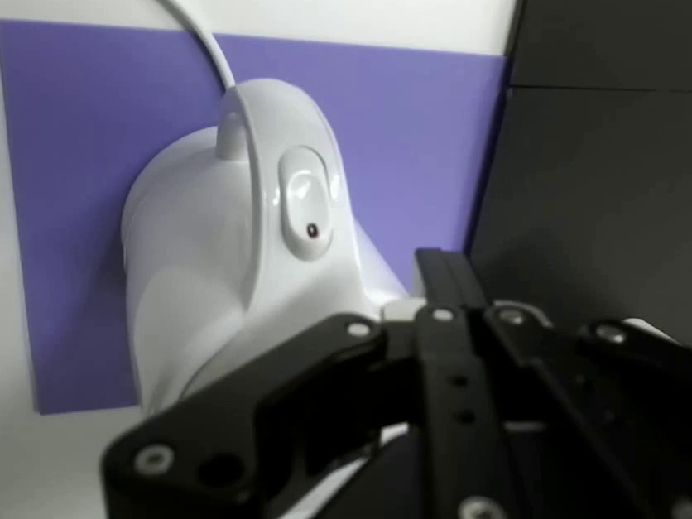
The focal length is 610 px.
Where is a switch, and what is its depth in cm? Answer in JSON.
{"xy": [303, 174], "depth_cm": 20.6}
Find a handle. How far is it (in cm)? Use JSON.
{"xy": [274, 122], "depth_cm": 21.7}
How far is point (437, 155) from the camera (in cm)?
41.3
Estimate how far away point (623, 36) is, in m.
0.406
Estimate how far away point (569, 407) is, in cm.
9.2
